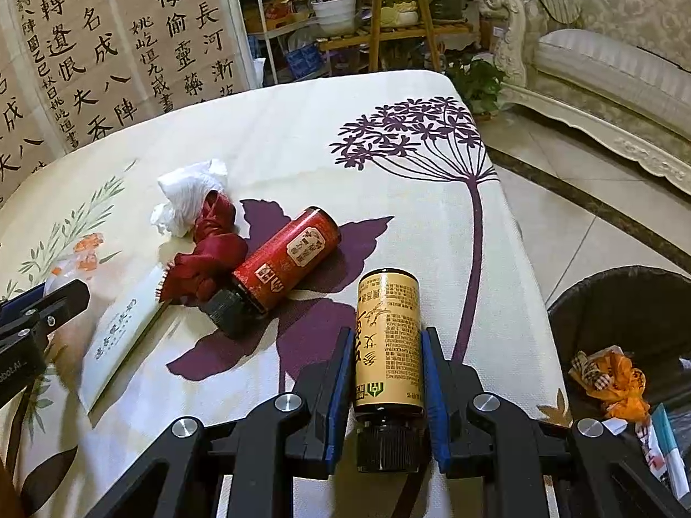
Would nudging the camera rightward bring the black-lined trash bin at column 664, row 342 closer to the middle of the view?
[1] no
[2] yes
2
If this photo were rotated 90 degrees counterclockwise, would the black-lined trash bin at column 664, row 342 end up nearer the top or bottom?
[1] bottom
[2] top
2
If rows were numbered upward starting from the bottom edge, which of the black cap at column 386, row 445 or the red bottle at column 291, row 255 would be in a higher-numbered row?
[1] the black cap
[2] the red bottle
2
